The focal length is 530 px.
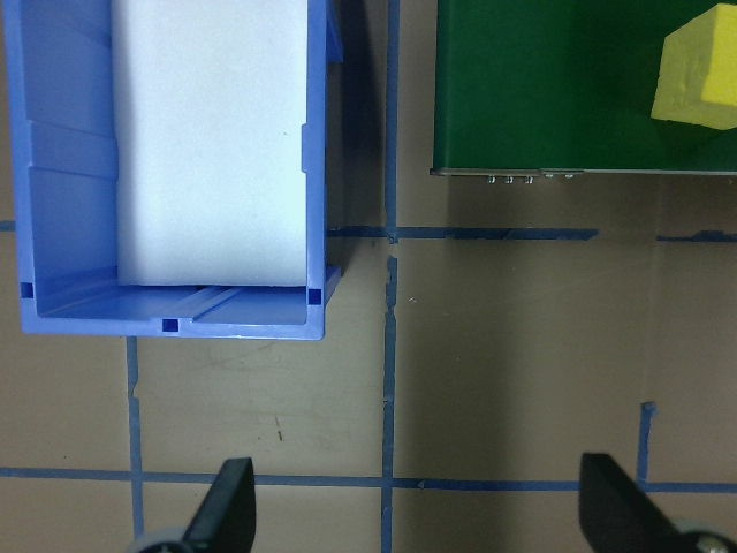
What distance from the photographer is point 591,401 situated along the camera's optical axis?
1.621ft

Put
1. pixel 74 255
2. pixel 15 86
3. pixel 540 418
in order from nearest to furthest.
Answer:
pixel 15 86 → pixel 74 255 → pixel 540 418

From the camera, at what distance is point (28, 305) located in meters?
0.354

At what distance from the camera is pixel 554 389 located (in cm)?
49.4

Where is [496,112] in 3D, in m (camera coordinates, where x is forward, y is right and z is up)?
(0.395, 0.092, 0.122)

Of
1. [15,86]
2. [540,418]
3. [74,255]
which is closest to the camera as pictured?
[15,86]

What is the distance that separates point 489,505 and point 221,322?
0.323m

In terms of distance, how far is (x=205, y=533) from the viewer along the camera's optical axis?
108 millimetres

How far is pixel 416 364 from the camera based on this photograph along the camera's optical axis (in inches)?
19.46

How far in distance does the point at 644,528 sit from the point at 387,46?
17.03 inches

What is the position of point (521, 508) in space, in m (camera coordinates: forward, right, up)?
(0.509, 0.141, -0.222)

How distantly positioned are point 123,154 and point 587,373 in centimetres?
45.1

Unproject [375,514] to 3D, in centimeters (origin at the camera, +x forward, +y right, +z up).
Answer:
(51.4, 0.3, -22.9)

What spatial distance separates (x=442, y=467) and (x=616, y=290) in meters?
0.229

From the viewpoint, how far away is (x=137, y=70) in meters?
0.435

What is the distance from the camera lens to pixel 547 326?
48.6 cm

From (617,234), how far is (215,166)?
35.4 cm

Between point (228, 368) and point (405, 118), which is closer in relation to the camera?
point (405, 118)

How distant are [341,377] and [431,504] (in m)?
0.151

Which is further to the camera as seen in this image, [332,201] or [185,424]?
[185,424]

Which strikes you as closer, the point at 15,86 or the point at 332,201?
the point at 15,86

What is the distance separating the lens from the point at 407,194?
0.474m

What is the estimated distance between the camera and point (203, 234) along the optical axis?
17.74 inches
